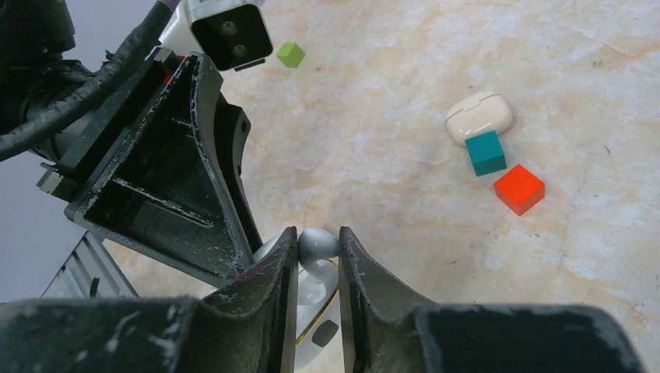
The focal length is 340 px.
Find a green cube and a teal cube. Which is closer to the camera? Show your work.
Green cube: at (292, 53), depth ≈ 48.2 cm
Teal cube: at (486, 152), depth ≈ 27.4 cm
Compare the depths: 27.4 < 48.2
Closer: teal cube
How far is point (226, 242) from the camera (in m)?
0.15
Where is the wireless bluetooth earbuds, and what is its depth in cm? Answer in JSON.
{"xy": [317, 243], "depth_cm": 13.8}
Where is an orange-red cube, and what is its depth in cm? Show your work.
Location: (518, 189)
Opposite edges: (505, 174), (534, 204)
Apparent size = √((534 - 505)² + (204 - 174)²) = 42 px
Actual size ≈ 3.1 cm
Depth = focal length × actual size / apparent size = 340 × 3.1 / 42 = 25.1 cm
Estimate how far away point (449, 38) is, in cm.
37.7
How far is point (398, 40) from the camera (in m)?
0.41
